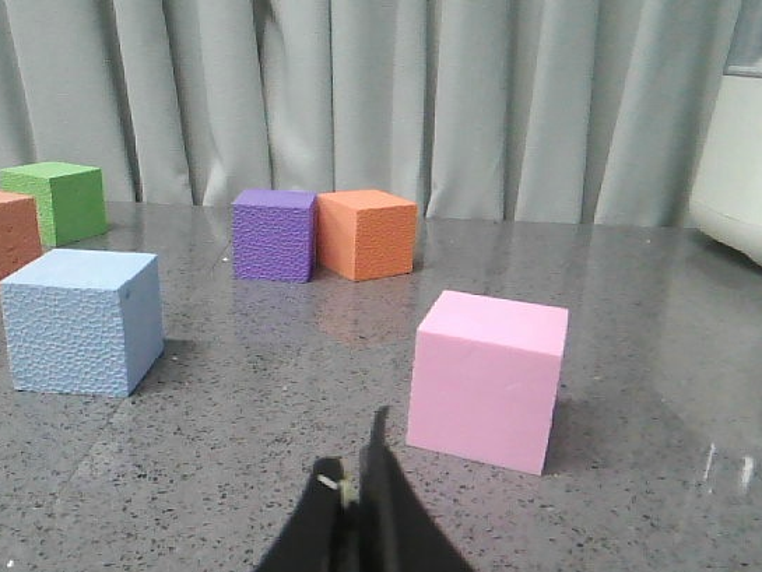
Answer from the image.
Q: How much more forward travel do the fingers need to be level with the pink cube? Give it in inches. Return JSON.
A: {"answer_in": 6.8}
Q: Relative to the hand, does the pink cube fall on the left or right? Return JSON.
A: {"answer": "right"}
